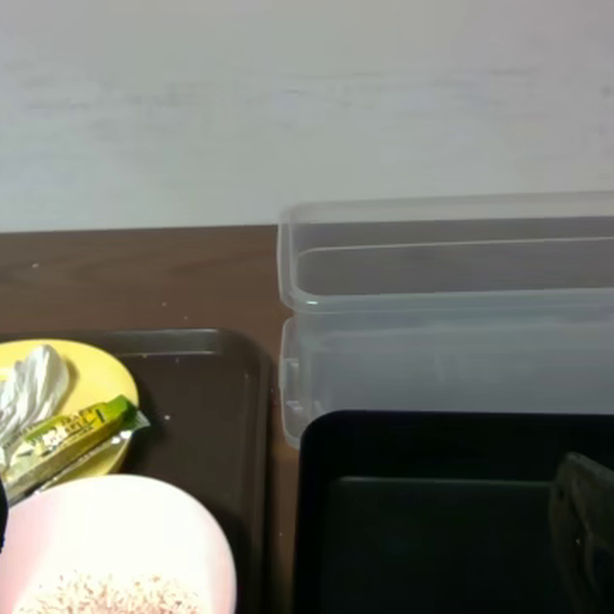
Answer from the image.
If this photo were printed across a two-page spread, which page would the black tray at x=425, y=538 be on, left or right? right
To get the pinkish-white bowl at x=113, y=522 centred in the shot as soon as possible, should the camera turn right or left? left
